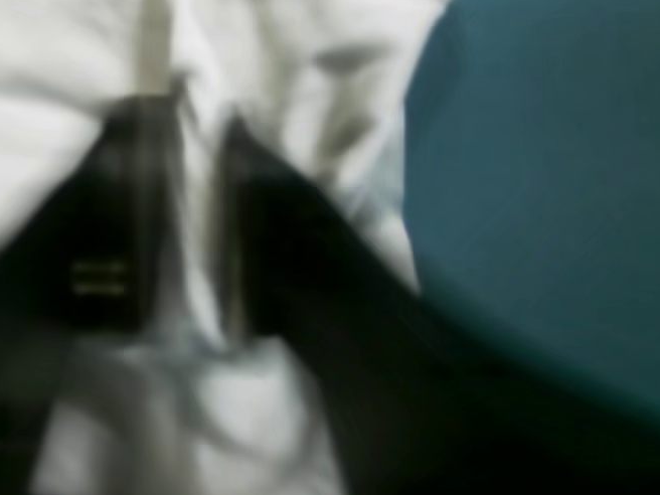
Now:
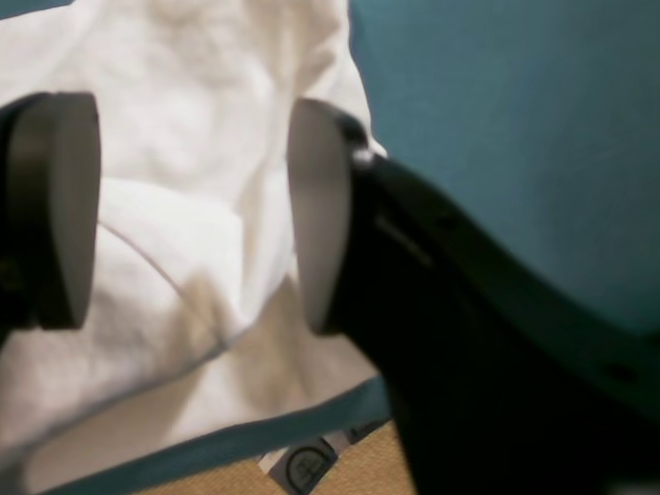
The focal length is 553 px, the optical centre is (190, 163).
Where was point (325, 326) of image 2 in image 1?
on the gripper
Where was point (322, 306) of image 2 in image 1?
on the gripper
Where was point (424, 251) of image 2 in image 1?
on the gripper
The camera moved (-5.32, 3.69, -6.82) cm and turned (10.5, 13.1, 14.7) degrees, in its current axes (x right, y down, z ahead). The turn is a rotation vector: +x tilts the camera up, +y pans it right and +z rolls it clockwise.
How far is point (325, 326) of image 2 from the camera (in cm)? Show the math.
Same point in image 1: it moves with the camera, so can't triangulate
Estimated depth ≈ 9.5 cm
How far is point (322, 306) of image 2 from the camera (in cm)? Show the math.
Same point in image 1: it moves with the camera, so can't triangulate
Estimated depth ≈ 9.5 cm
